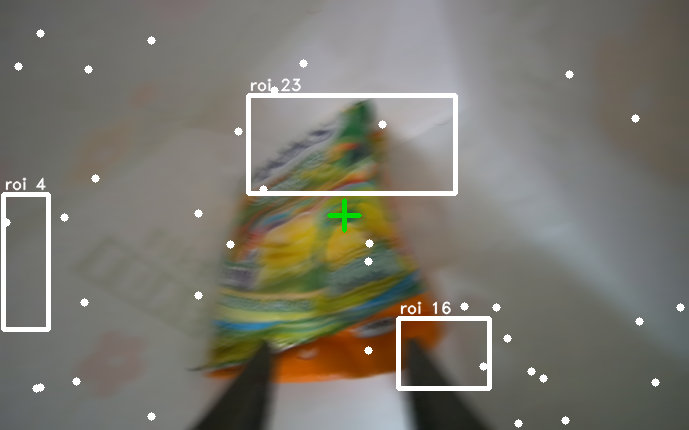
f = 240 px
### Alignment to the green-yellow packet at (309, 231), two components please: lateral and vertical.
1.7 cm left, 1.0 cm up

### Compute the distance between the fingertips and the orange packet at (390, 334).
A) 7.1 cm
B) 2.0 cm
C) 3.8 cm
C)

